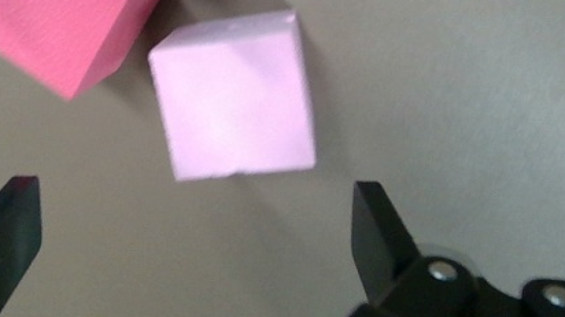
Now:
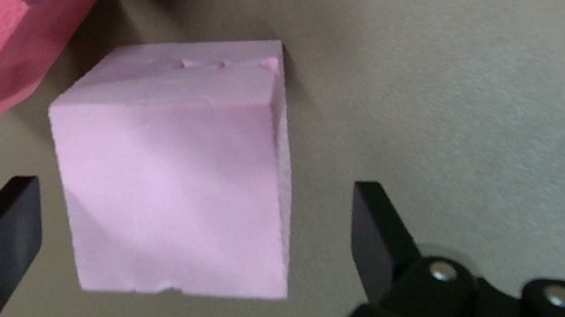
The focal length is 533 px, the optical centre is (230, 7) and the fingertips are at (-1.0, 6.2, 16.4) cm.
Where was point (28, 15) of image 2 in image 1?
out of view
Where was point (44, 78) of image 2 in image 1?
[127, 56]
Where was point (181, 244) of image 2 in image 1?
[243, 136]
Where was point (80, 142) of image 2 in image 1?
[171, 73]
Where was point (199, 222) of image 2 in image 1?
[253, 119]
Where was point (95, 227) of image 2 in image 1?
[185, 131]
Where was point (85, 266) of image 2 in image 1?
[179, 161]
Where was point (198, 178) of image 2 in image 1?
[250, 88]
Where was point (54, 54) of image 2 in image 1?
[135, 35]
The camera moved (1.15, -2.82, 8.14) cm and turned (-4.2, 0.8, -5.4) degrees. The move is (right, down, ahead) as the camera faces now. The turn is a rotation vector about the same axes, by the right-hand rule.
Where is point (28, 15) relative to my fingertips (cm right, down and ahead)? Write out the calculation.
In image 1: out of view, so can't triangulate
Depth ≈ 14.5 cm
Right of the camera = (x - centre x) · depth / focal length = (28 - 230) · 14.5 / 533 = -5.5 cm
Down from the camera = (y - centre y) · depth / focal length = (15 - 7) · 14.5 / 533 = 0.2 cm
Offset = (right, down, depth) - fingertips = (-5.5, 0.2, 14.5) - (-1.0, 6.2, 16.4) = (-4.5, -6.0, -1.9) cm
Is that point where the fingertips would close? no
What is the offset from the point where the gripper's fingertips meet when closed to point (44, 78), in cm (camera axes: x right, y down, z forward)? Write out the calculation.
In image 1: (127, 56)
Lens distortion: small
Corrected for the turn = (127, 56) rotated by (4.2, -0.8, 5.4) degrees = (117, 7)
Shift in x = 117 - 44 = 73 px
Pixels from centre = 117 - 230 = -113 px
Depth = (focal length · move right - pixels from centre · move ahead) / shift = (533 · 1.15 - (-113) · 8.14) / 73 = (612.95 - (-919.82)) / 73 = 1532.77 / 73 = 21.0 cm
Right of the camera = (x - centre x) · depth / focal length = (44 - 230) · 21.0 / 533 = -7.3 cm
Down from the camera = (y - centre y) · depth / focal length = (78 - 7) · 21.0 / 533 = 2.8 cm
Offset = (right, down, depth) - fingertips = (-7.3, 2.8, 21.0) - (-1.0, 6.2, 16.4) = (-6.3, -3.4, 4.6) cm
Is that point where the fingertips would close? no
